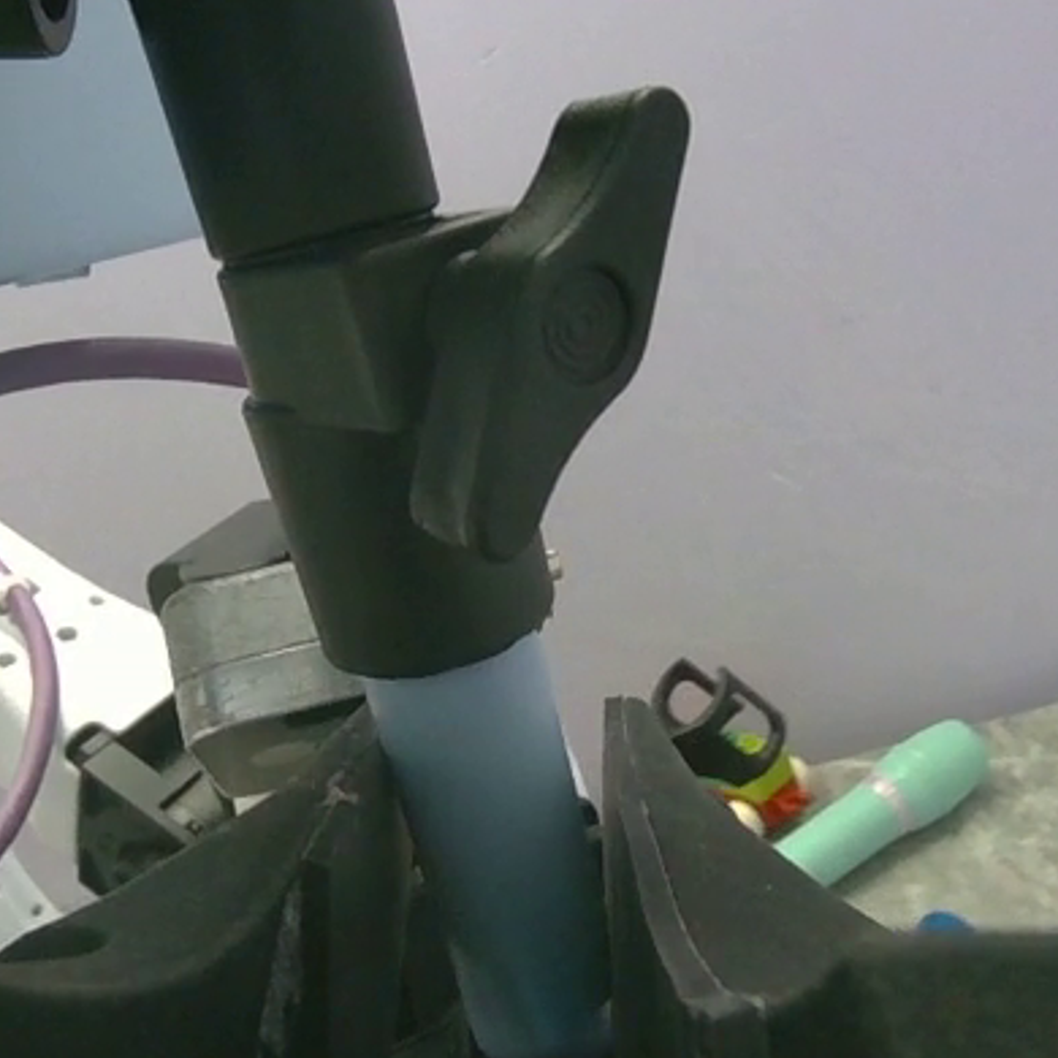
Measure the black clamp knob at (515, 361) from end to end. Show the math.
True size: about 4.5 cm
Endpoints: (419, 523), (675, 94)
Size in pixels = sqrt((675 - 419)^2 + (523 - 94)^2) = 500 px
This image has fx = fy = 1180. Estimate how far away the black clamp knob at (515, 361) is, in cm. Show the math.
Depth = focal length * true size / size in pixels = 1180 * 4.5 / 500 = 10.6 cm
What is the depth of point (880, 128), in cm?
62.9
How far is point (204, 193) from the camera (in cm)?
10.6
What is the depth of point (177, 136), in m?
0.10
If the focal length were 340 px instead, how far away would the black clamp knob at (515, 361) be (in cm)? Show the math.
Depth = focal length * true size / size in pixels = 340 * 4.5 / 500 = 3.1 cm
